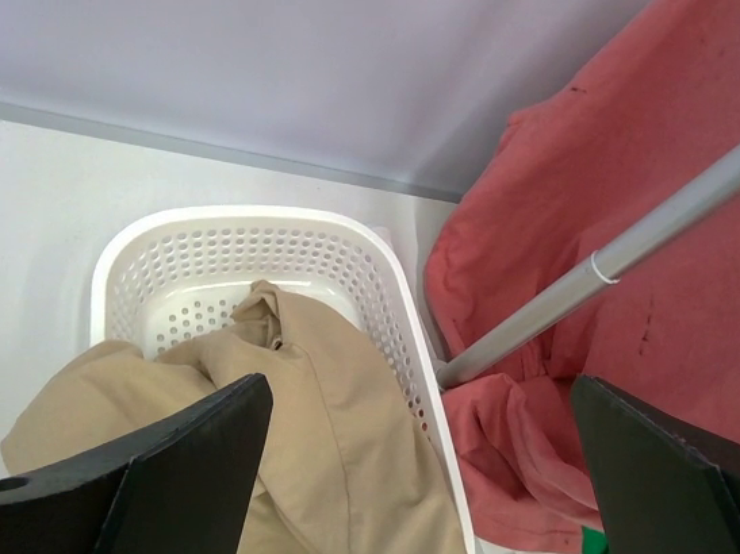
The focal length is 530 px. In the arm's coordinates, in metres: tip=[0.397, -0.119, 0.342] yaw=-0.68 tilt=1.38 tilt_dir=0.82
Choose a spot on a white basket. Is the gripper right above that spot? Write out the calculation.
White basket: at (173, 274)
Spot straight below the gripper: (272, 527)
Gap right in the image ~ -0.112 m
Gap up in the image ~ 0.195 m
Image right, in the arm's axes = (cos(yaw), sin(yaw)) = (cos(-0.68), sin(-0.68)) = (0.778, -0.629)
Image up, in the arm's axes = (-sin(yaw), cos(yaw)) = (0.629, 0.778)
Move = gap right * image right + gap up * image up = -0.112 * (0.778, -0.629) + 0.195 * (0.629, 0.778) = (0.036, 0.222) m
New position = tip + move = (0.397, -0.119) + (0.036, 0.222) = (0.433, 0.103) m
Distance to move = sqrt(0.036**2 + 0.222**2) = 0.225 m
Lined up (within 0.02 m)? 0.225 >= 0.02, so no
